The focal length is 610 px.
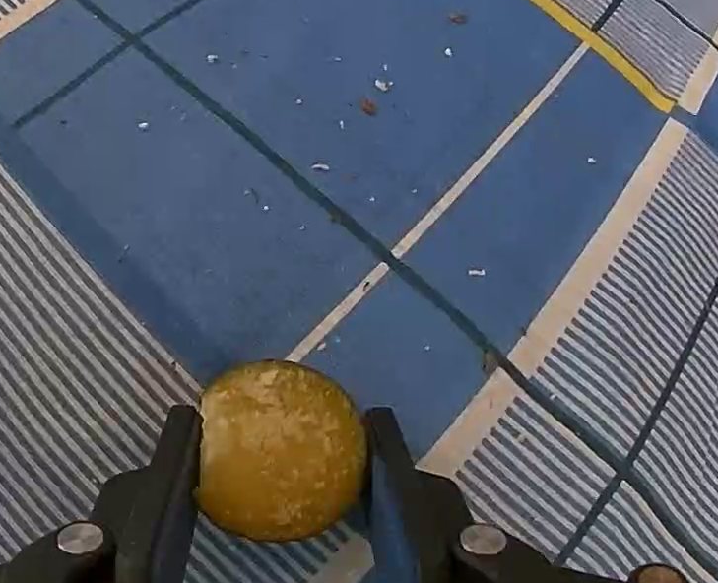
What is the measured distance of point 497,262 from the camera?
0.485ft

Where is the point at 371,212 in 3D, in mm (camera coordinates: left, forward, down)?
(-3, 147, -19)

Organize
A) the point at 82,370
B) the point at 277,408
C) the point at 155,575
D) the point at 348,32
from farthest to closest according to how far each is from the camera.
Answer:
the point at 348,32 → the point at 82,370 → the point at 277,408 → the point at 155,575

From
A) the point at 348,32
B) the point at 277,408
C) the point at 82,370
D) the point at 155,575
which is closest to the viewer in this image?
the point at 155,575

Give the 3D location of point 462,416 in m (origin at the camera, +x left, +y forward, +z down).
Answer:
(-0.024, 0.134, 0.028)

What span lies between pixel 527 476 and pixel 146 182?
11.5cm

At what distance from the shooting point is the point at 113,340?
12.6 cm

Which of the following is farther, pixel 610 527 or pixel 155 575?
pixel 610 527

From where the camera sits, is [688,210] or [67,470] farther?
[688,210]

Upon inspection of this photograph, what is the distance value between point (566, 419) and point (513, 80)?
0.10 m

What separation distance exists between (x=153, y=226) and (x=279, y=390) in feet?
0.19

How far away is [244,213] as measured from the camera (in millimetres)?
141

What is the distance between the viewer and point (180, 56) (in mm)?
154

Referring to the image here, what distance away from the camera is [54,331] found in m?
0.12

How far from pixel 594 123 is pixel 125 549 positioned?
6.45 inches

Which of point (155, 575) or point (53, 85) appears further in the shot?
point (53, 85)

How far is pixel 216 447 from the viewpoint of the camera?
10.0 cm

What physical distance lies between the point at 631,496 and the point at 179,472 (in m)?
0.11

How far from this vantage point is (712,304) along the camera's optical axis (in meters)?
0.15

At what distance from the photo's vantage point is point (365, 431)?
11.2 cm

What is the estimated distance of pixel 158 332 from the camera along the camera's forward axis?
0.422 feet

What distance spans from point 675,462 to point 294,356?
0.10 meters

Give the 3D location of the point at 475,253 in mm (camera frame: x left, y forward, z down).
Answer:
(-29, 148, -9)
